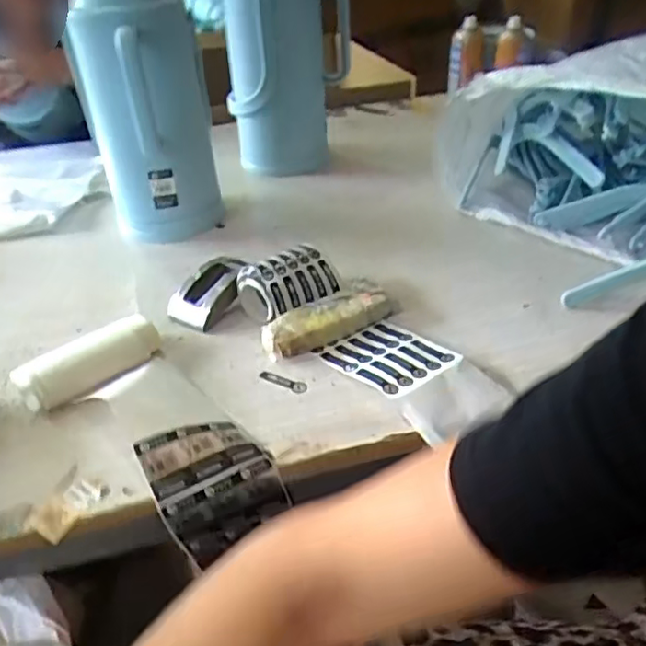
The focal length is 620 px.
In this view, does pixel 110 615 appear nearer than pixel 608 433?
No

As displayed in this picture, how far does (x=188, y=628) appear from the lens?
0.340 m

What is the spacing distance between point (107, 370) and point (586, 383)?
1.603ft

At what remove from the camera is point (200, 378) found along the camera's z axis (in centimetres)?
62.6

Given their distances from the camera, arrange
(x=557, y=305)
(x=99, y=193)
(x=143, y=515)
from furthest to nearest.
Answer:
(x=99, y=193) > (x=557, y=305) > (x=143, y=515)

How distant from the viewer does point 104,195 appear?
1006 mm

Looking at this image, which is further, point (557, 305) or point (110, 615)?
point (110, 615)

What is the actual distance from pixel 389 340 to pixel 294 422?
0.143m

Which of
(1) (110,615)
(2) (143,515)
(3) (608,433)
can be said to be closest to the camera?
(3) (608,433)

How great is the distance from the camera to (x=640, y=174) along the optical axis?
86.9cm

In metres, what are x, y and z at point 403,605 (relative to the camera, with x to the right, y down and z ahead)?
(0.040, 0.139, 0.305)

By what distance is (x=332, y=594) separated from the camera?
1.049ft

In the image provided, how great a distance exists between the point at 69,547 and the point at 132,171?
0.489 metres

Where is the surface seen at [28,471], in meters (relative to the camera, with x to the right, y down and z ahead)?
(-0.260, 0.131, 0.546)

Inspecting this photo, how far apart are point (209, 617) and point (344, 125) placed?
103.6cm

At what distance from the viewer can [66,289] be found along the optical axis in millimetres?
814

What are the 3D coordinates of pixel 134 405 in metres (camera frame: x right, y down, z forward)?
(-0.165, 0.072, 0.541)

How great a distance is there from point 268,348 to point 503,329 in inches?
10.13

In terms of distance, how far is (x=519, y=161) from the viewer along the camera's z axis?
90.3 cm

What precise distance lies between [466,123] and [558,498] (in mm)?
743

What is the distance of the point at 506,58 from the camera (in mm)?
1138

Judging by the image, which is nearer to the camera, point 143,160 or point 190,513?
point 190,513

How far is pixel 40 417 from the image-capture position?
1.936ft
